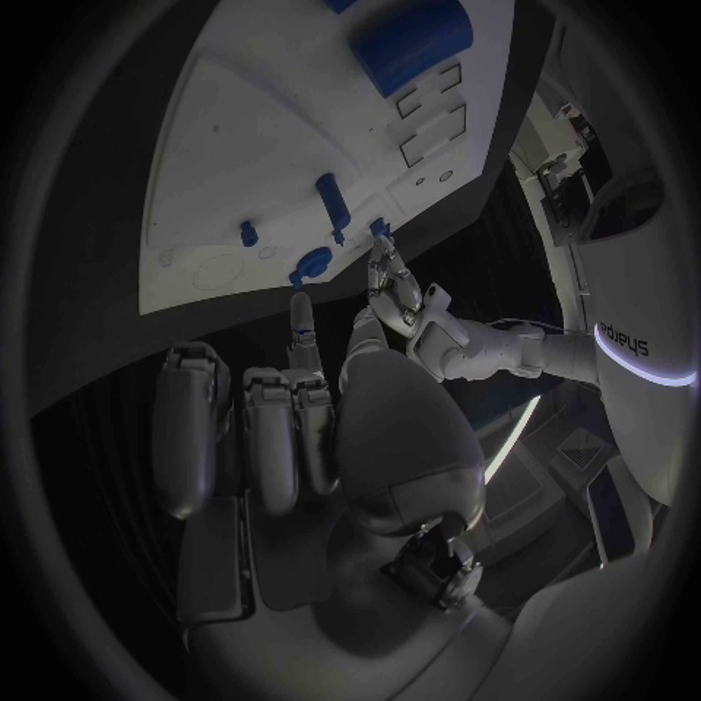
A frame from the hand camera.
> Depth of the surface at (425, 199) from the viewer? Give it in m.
0.277 metres.
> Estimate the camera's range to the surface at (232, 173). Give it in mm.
89 millimetres.
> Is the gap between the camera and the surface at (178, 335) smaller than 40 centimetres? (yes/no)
Yes.
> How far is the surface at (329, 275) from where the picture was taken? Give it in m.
0.433 metres.
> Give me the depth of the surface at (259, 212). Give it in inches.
5.3 inches.
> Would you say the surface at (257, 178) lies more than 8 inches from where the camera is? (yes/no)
No.
